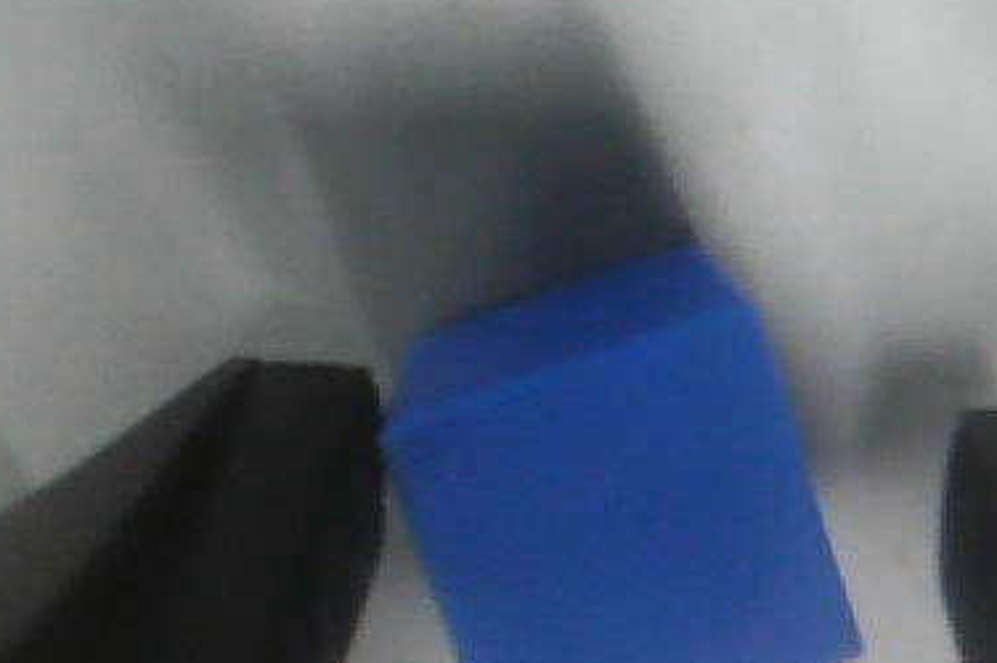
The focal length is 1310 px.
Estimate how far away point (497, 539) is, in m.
0.119
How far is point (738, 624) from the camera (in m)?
0.122
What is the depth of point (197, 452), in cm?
10.4
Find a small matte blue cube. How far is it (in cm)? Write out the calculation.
Location: (592, 441)
Endpoints: (431, 574), (800, 440)
Span in the image = √((800 - 431)² + (574 - 440)²) = 393 px
Physical span ≈ 3.5 cm
Depth = focal length × physical span / span in the image = 1310 × 3.5 / 393 = 11.7 cm
